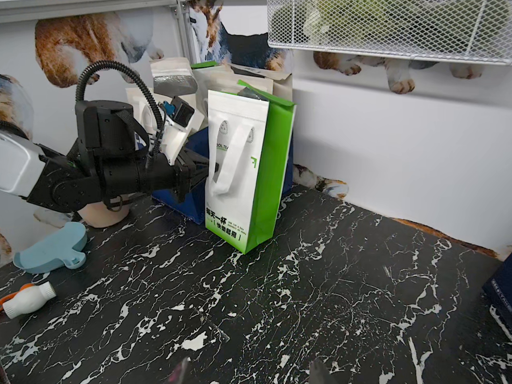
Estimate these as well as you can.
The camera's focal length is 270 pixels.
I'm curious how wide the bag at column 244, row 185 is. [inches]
5.4 inches
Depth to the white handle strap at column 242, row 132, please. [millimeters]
425 millimeters
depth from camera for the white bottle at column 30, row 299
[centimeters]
47.8 centimeters
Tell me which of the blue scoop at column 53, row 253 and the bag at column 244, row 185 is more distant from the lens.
the blue scoop
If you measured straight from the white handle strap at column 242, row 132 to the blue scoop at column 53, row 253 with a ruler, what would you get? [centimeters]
47.2 centimeters
